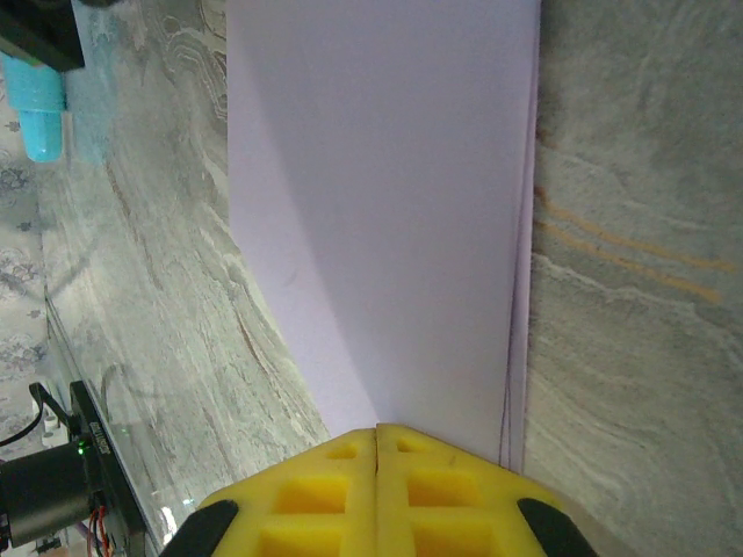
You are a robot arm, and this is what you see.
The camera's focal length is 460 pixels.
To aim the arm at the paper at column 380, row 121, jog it 0.00 meters right and 0.06 meters up.
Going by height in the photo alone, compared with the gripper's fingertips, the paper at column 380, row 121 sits higher.
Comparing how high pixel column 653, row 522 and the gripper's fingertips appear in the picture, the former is lower.
